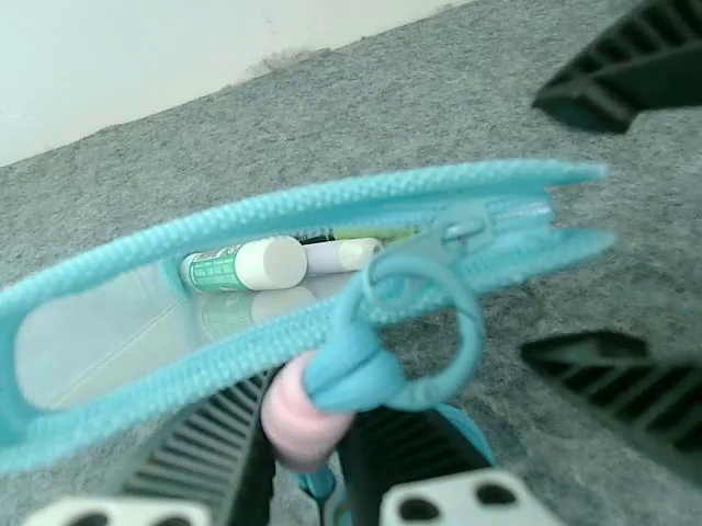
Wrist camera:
Distance of the pink bead located at (294, 416) relative to the spot at (614, 163)? Answer: approximately 250 millimetres
What is the distance between the spot at (228, 67) and the spot at (184, 431), measured point to point? Answer: approximately 366 millimetres
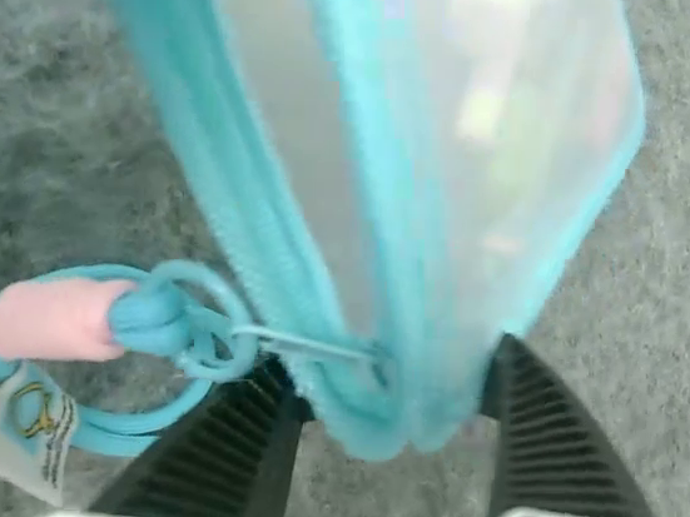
Distance of the spot at (128, 65) relative to the slider located at (367, 357)? Answer: approximately 116 millimetres
What is the distance between the spot at (85, 431) and the spot at (112, 273), measured point to point? Answer: approximately 44 millimetres
